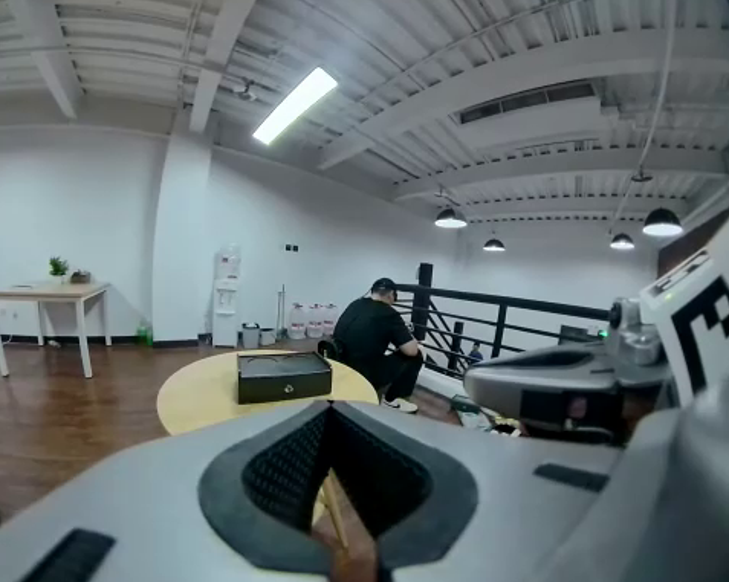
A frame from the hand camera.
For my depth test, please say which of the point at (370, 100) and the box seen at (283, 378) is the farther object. The point at (370, 100)
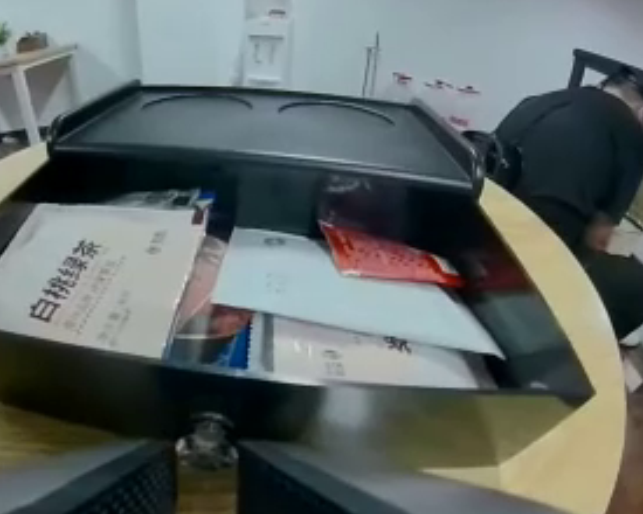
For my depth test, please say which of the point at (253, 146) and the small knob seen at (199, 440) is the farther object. The point at (253, 146)
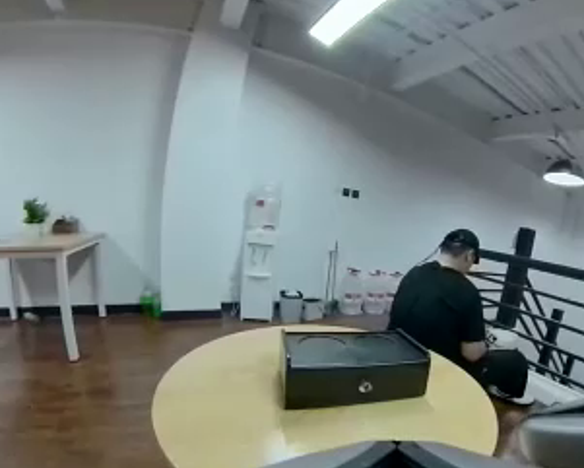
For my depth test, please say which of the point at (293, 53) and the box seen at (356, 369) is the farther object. The point at (293, 53)
